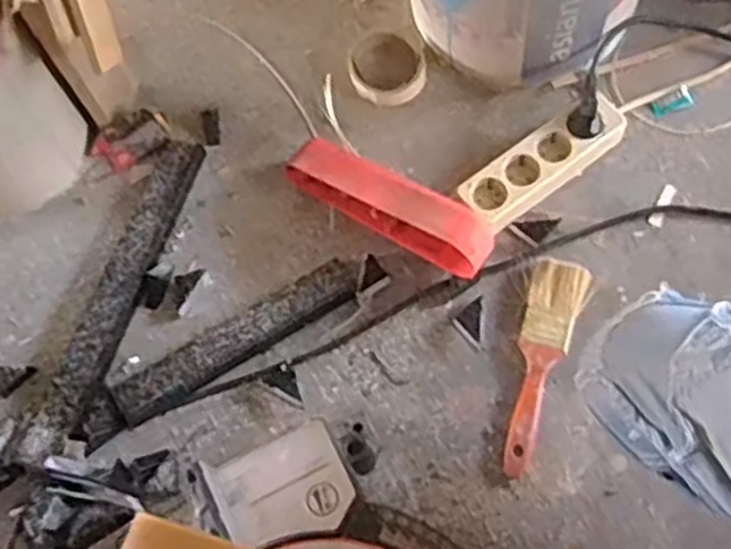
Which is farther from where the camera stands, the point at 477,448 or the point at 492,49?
the point at 492,49

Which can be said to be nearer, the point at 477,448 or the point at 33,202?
the point at 477,448

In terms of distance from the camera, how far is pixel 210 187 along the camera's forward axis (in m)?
0.929

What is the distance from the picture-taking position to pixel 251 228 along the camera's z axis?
2.985ft

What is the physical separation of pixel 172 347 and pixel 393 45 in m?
0.420

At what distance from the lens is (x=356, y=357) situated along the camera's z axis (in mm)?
837

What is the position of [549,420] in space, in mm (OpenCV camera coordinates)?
(175, 139, 788)

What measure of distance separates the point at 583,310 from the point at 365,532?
311 mm

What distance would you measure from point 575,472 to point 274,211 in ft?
1.357

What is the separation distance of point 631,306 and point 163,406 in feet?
1.494

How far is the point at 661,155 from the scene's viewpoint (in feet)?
2.904

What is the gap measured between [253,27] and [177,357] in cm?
42.6

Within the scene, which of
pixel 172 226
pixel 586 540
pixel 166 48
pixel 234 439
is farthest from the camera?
pixel 166 48

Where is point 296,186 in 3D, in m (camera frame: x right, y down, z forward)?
(-0.075, -0.095, 0.914)

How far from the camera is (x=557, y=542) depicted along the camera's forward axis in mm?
745

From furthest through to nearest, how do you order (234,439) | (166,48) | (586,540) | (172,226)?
(166,48) > (172,226) > (234,439) > (586,540)

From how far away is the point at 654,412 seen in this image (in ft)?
1.940

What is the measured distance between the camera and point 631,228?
0.861 metres

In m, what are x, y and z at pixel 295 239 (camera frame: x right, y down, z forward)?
(-0.075, -0.037, 0.899)

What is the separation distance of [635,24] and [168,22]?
55.5 centimetres

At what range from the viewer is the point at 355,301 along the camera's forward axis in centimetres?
85.5

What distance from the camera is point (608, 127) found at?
85.8cm

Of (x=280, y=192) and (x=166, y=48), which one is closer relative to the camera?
(x=280, y=192)
